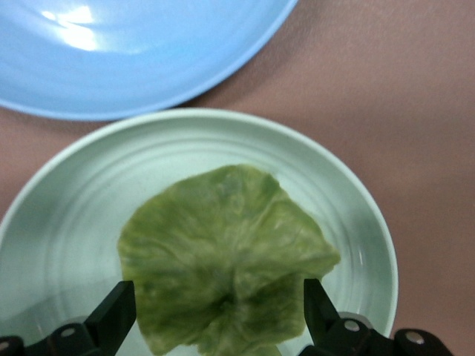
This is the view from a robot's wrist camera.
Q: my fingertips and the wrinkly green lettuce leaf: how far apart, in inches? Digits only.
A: 1.0
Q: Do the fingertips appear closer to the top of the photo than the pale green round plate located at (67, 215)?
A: no
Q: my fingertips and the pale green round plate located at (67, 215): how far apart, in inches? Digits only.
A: 3.5
